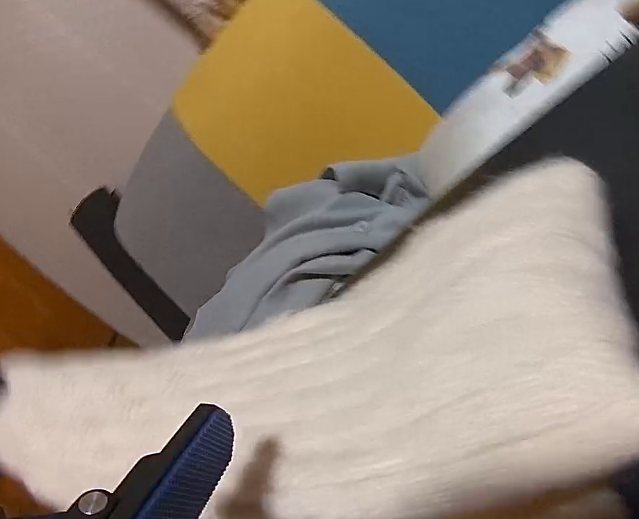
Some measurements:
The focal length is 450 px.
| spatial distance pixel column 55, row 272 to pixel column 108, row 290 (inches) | 8.9 |
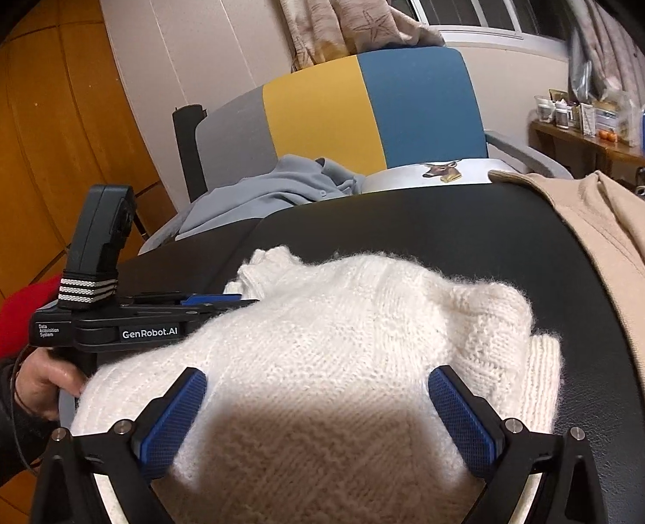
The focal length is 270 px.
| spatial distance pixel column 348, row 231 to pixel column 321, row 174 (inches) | 20.7 |
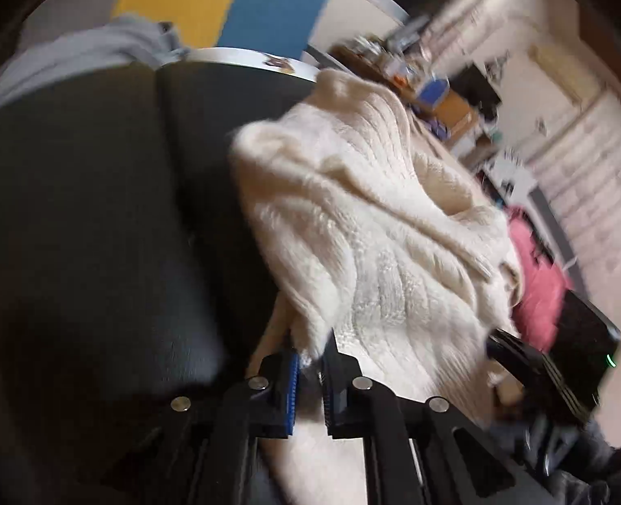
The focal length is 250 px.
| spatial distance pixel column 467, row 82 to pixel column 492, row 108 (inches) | 16.9 |
